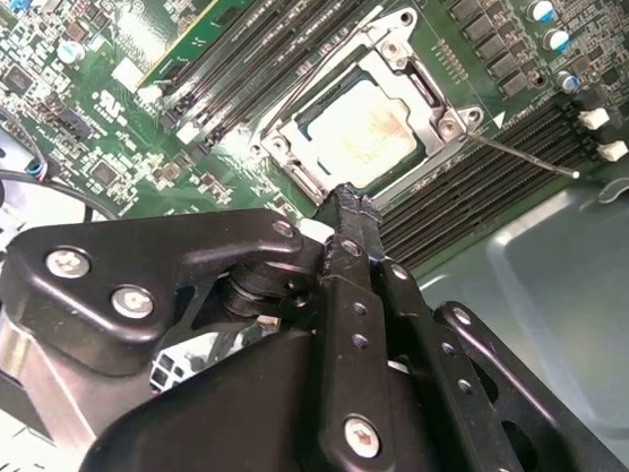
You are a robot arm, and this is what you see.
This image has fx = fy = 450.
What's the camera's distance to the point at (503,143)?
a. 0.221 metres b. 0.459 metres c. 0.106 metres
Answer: a
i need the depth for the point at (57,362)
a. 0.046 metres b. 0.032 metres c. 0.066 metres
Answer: c
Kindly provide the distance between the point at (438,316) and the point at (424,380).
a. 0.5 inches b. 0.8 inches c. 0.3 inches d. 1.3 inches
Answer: d
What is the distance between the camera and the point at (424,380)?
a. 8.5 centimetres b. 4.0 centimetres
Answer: a
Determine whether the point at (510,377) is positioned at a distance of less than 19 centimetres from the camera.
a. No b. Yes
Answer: b
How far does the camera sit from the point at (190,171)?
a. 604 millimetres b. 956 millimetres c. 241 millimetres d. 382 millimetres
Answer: c
